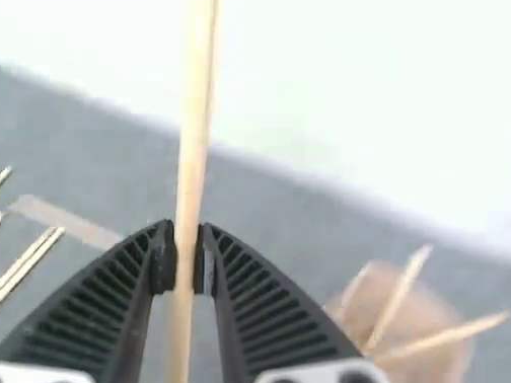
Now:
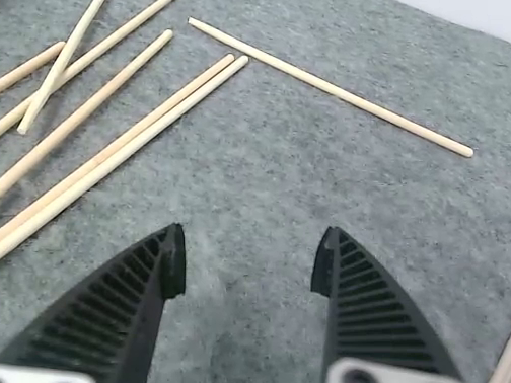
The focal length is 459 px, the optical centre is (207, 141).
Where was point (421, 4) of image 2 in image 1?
[211, 142]
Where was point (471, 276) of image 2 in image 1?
[215, 367]
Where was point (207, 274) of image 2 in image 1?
out of view
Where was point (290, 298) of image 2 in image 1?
out of view
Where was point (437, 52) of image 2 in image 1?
[215, 188]
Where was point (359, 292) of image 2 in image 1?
on the gripper
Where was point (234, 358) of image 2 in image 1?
out of view
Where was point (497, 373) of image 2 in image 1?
out of view
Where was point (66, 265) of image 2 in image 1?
out of view
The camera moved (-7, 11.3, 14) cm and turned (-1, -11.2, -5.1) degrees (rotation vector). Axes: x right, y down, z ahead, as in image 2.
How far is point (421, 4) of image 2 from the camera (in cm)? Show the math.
Match in image 1: (211, 142)
Lens distortion: small
With the camera's turn undone = (211, 142) rotated by (1, 11.2, 5.1) degrees = (302, 138)
Shift in y = 138 - 4 = 134 px
Pixels from centre = 138 - 141 = -3 px
Depth = (focal length · move down - pixels from centre · move ahead) / shift = (459 · 11.3 - (-3) · 14) / 134 = (5186.7 - (-42)) / 134 = 5228.7 / 134 = 39.0 cm
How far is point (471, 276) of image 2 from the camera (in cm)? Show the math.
Match in image 1: (215, 367)
Lens distortion: small
With the camera's turn undone = (215, 367) rotated by (1, 11.2, 5.1) degrees = (285, 365)
Shift in x = 285 - 471 = -186 px
Pixels from centre = 285 - 207 = 78 px
Depth = (focal length · move right - pixels from centre · move ahead) / shift = (459 · (-7) - 78 · 14) / (-186) = (-3213 - 1092) / (-186) = -4305 / (-186) = 23.1 cm
